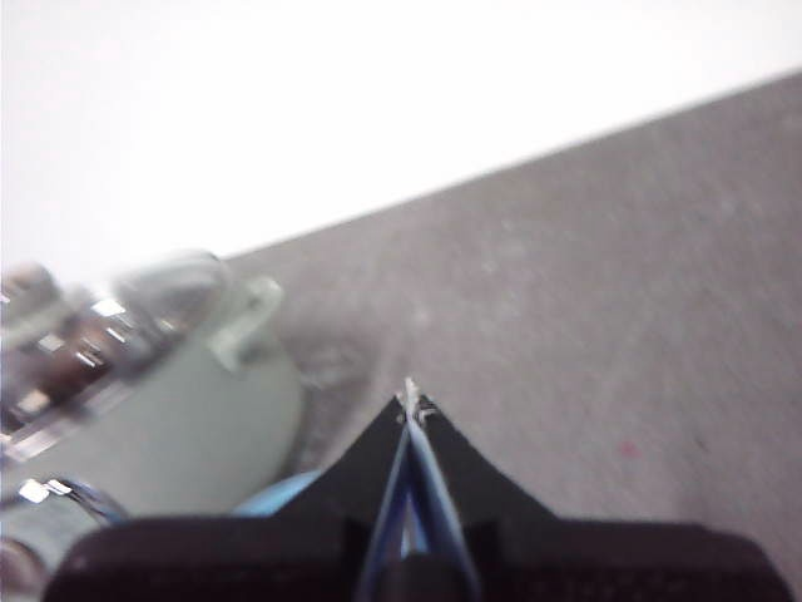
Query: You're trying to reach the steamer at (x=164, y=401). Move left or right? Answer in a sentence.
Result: Relative to the gripper, the steamer at (x=164, y=401) is on the left.
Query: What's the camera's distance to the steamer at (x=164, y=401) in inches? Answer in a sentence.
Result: From the lens, the steamer at (x=164, y=401) is about 12.5 inches away.
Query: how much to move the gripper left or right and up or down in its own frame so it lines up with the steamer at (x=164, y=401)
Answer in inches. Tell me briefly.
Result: It's 5.4 inches to the left and 3.8 inches down.
